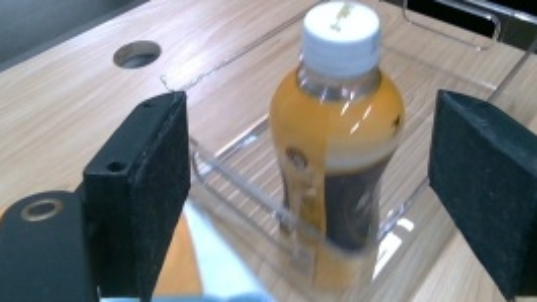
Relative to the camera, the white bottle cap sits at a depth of 16 cm.
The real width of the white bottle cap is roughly 3 cm.
